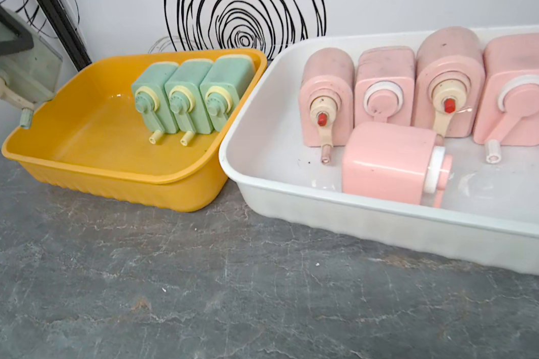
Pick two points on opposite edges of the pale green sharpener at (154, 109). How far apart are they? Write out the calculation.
Actual size ~ 10.7 cm
Opposite edges: (154, 143), (155, 63)
Size in the image = sqrt((155 - 154)**2 + (143 - 63)**2) = 80 px
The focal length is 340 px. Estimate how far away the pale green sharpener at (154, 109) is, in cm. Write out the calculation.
Depth = focal length * actual size / size in the image = 340 * 10.7 / 80 = 45.5 cm
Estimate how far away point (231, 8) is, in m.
0.609
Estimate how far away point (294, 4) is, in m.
0.557
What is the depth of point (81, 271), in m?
0.385
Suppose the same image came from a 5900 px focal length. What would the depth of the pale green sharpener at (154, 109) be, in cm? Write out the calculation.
Depth = focal length * actual size / size in the image = 5900 * 10.7 / 80 = 789.1 cm
